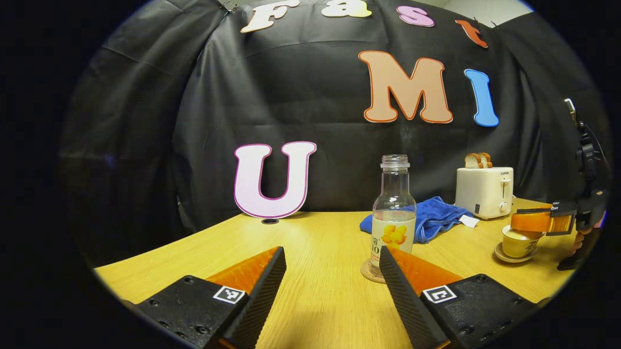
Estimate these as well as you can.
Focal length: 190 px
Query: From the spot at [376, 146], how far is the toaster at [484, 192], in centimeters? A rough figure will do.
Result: 45 centimeters
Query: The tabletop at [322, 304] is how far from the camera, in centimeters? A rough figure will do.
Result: 18 centimeters
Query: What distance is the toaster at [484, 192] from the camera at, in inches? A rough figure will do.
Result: 16 inches
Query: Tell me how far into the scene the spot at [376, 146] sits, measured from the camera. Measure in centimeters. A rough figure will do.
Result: 69 centimeters
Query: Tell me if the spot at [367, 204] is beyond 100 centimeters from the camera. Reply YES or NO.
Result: NO
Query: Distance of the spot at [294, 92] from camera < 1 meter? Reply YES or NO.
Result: YES
